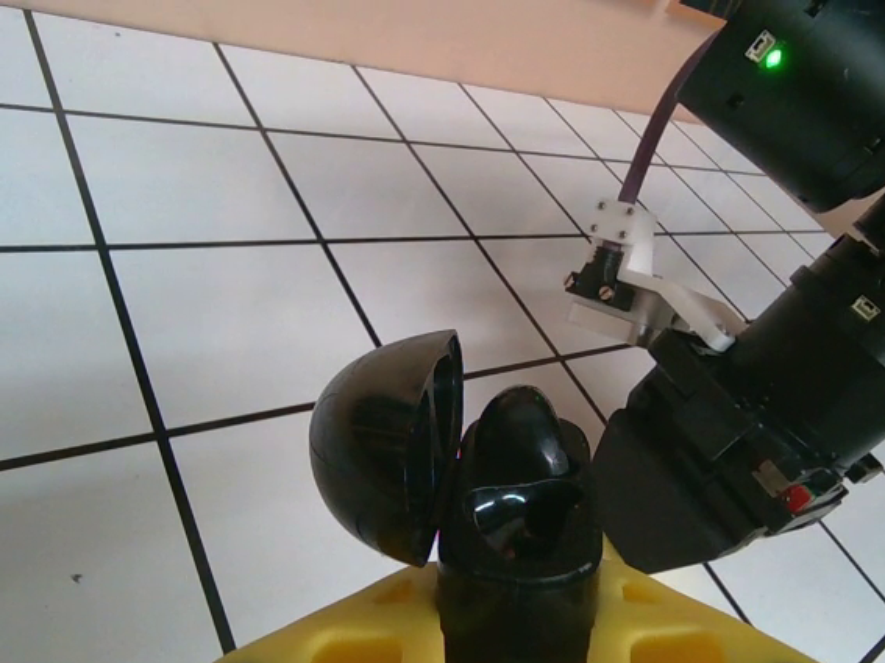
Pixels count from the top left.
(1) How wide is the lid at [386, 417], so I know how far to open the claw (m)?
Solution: That'd be about 0.021 meters.
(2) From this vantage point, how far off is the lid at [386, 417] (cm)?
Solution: Around 7.3 centimeters.
